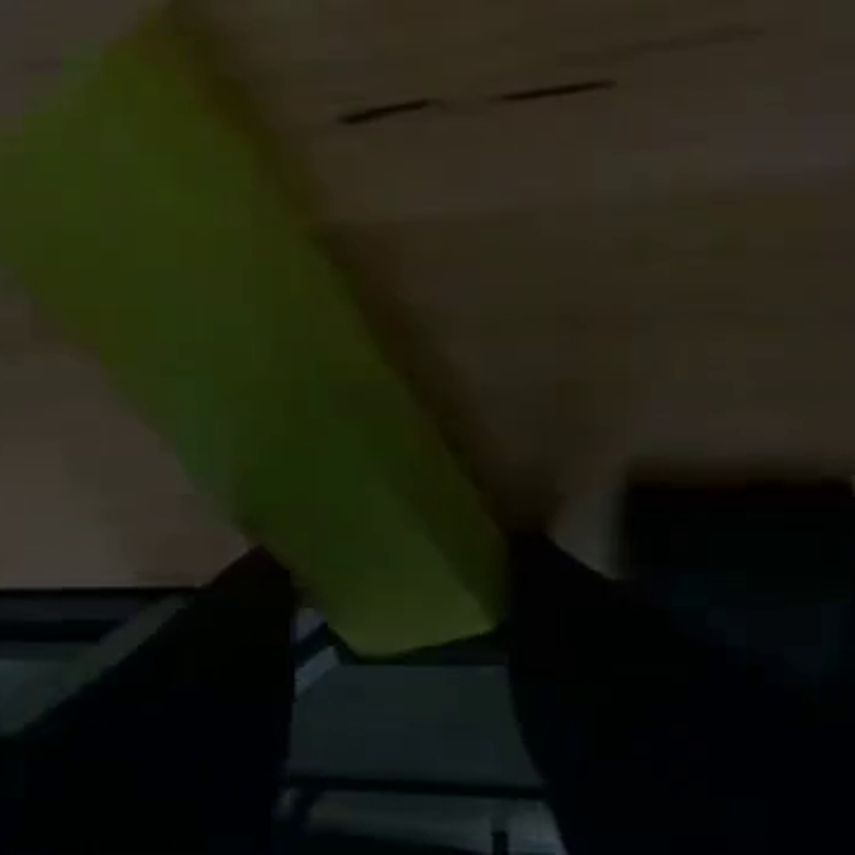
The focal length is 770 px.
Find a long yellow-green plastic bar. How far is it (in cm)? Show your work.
Pixel: (222, 378)
Opposite edges: (53, 91), (469, 638)
Apparent size = sqrt((469 - 53)**2 + (638 - 91)**2) = 687 px
True size ~ 6.9 cm
Distance from the camera = focal length * true size / apparent size = 770 * 6.9 / 687 = 7.7 cm
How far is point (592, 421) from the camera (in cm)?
7.7
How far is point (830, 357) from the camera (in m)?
0.07
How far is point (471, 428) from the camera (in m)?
0.08
